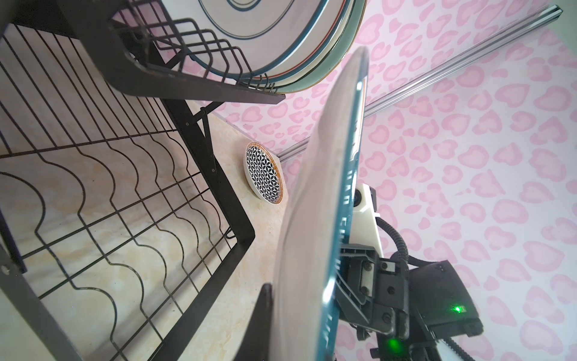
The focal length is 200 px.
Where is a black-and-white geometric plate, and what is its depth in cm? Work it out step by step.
Position in the image: (265, 173)
Edges: (257, 142), (270, 203)
Size in pixels = √((270 - 257)² + (203 - 142)²) = 62 px
Physical size ≈ 19.9 cm
Distance from the camera = focal length · physical size / size in pixels = 200 · 19.9 / 62 = 64.2 cm
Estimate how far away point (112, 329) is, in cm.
22.7
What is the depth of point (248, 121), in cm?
70.0
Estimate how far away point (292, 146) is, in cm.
90.6
